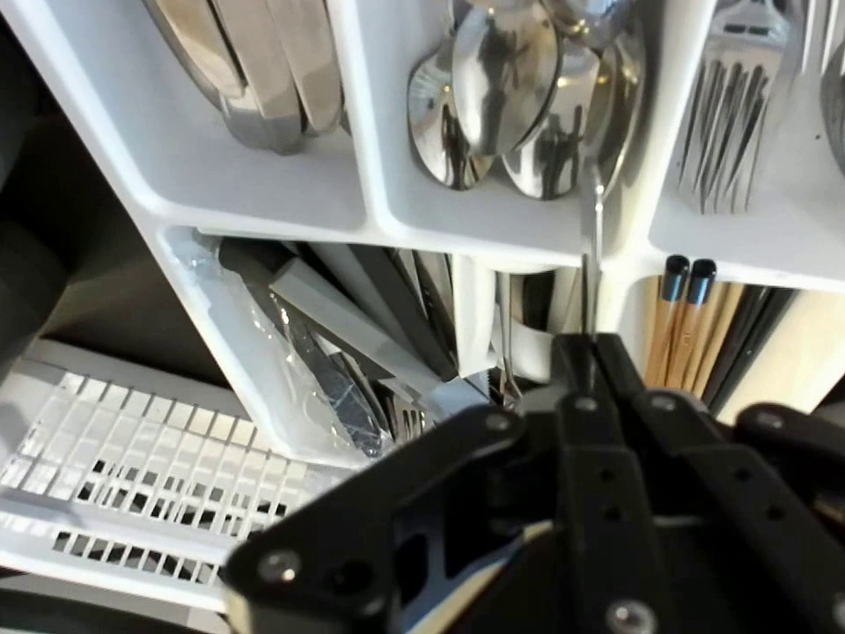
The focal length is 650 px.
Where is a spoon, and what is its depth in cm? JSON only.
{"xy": [504, 49], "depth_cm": 19.2}
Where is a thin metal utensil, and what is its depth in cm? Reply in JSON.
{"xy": [747, 40], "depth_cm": 19.3}
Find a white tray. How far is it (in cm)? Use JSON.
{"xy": [117, 474], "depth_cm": 39.5}
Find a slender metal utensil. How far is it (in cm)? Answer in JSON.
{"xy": [540, 164], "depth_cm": 21.9}
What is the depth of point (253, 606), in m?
0.079
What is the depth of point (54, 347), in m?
0.423
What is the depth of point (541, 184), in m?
0.227
